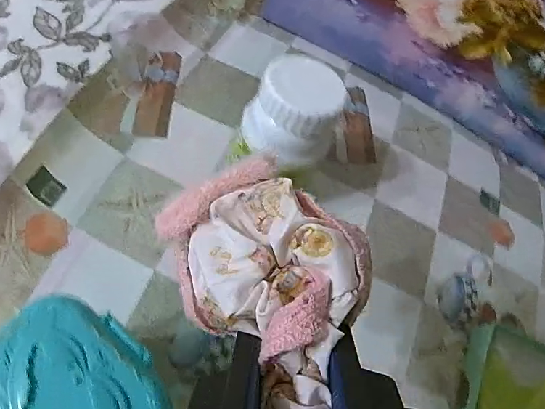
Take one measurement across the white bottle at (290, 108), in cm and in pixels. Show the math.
Real size ≈ 4.9 cm
Opposite edges: (257, 92), (333, 131)
Size in pixels = √((333 − 257)² + (131 − 92)²) = 85 px
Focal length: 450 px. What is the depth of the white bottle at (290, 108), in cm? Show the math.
Distance = focal length × real size / size in pixels = 450 × 4.9 / 85 = 25.9 cm
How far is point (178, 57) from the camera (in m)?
0.362
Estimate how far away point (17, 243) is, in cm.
24.7
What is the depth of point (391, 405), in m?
0.086
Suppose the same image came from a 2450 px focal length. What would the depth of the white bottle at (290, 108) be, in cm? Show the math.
Distance = focal length × real size / size in pixels = 2450 × 4.9 / 85 = 141.2 cm
